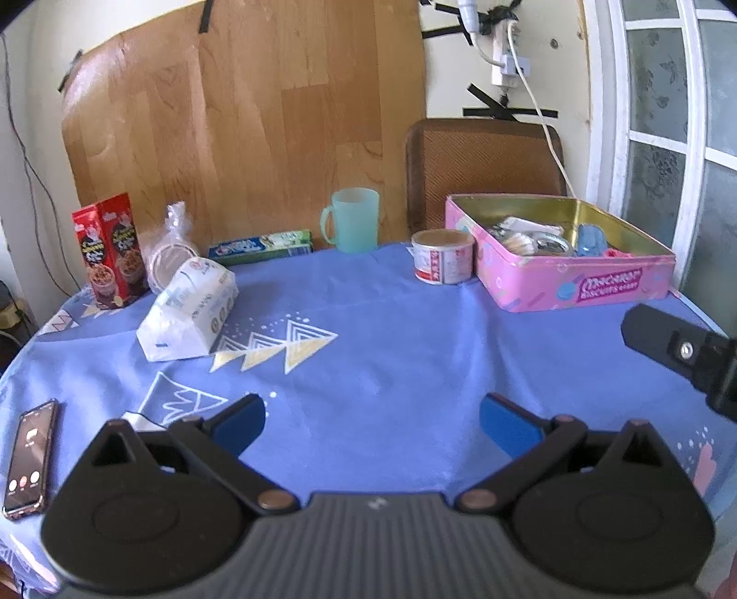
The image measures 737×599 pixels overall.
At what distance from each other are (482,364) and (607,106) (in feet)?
2.364

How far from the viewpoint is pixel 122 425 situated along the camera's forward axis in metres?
0.075

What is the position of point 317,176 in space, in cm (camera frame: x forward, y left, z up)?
(61.0, 11.6, 27.0)

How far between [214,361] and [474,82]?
2.183 feet

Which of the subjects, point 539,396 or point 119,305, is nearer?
point 539,396

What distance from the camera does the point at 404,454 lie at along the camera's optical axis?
239 millimetres

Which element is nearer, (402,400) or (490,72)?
(402,400)

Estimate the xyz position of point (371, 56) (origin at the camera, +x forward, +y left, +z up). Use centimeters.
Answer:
(49.6, 1.3, 47.8)

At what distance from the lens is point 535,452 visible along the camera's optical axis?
7.4 cm

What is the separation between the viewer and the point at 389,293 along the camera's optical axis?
1.455ft

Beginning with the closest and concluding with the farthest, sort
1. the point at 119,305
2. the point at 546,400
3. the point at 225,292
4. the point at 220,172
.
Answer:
the point at 546,400 < the point at 225,292 < the point at 119,305 < the point at 220,172

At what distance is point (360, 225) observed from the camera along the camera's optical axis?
57.0 cm

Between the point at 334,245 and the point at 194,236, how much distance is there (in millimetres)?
302

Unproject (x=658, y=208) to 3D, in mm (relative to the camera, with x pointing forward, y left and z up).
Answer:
(519, -596, 234)

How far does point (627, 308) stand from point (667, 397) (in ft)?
0.546

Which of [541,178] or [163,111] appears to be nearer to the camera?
[163,111]

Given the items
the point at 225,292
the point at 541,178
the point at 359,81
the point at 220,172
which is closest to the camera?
the point at 225,292

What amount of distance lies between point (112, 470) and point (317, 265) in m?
0.510

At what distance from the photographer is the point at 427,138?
578 millimetres

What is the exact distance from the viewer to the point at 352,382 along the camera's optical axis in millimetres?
308

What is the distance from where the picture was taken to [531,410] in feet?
0.858

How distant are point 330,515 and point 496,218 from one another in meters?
0.666

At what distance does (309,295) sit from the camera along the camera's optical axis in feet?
1.501
